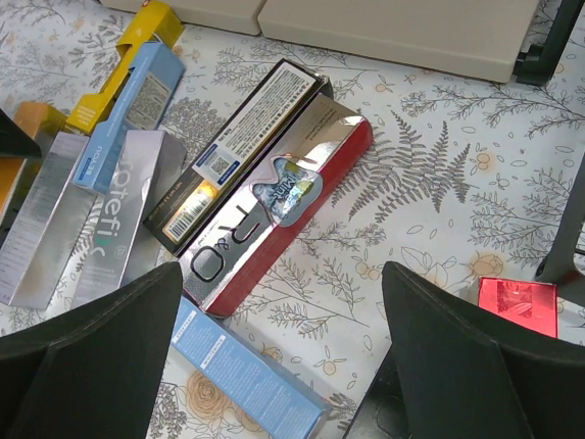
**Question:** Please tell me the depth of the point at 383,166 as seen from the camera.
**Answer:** 32.8 cm

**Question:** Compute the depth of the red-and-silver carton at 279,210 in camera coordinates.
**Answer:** 29.7 cm

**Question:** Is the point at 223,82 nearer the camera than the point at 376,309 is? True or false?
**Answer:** false

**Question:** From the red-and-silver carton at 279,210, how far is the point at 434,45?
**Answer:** 18.1 cm

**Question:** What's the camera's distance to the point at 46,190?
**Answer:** 37.3 cm

